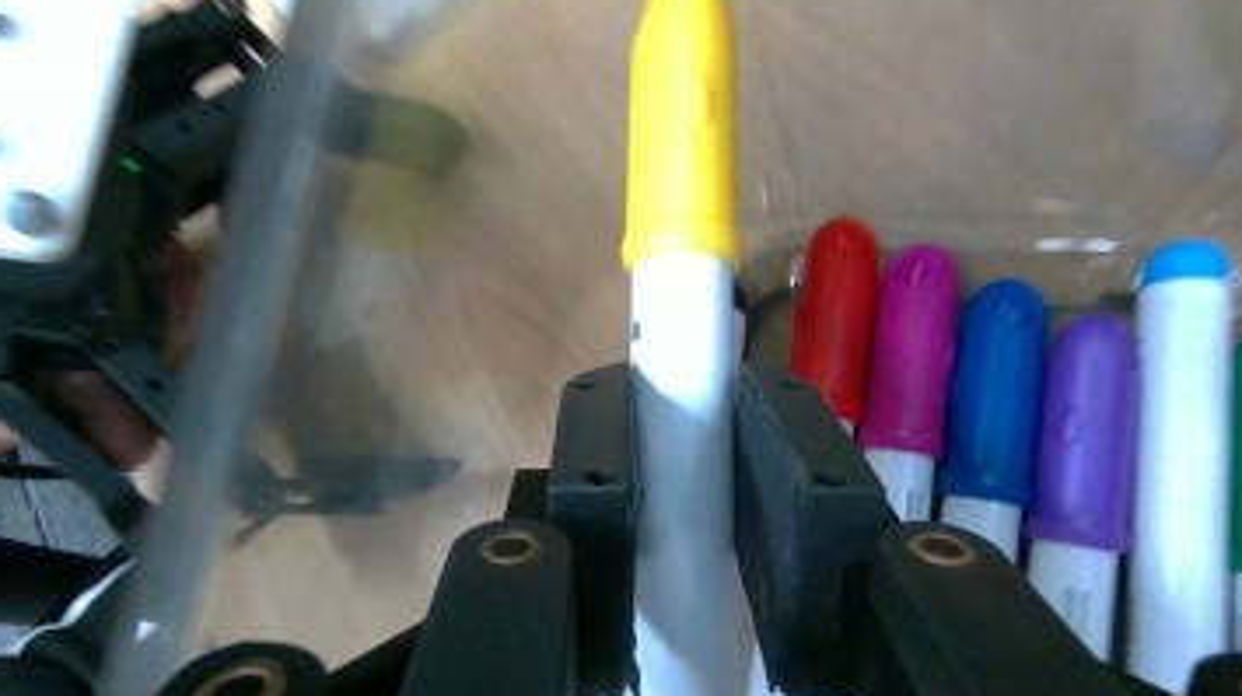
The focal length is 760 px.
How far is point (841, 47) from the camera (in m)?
0.20
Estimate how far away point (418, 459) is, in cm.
21.8
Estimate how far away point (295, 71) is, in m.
0.08
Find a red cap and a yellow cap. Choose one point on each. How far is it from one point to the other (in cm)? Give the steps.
Red cap: pixel (841, 253), depth ≈ 16.8 cm
Yellow cap: pixel (683, 64), depth ≈ 11.5 cm
Gap in the image plane ≈ 4.4 cm
Depth gap = 16.8 - 11.5 = 5.3 cm
Straight-line distance = √(gap in the image plane² + depth gap²) = √(4.4² + 5.3²) = 6.9 cm
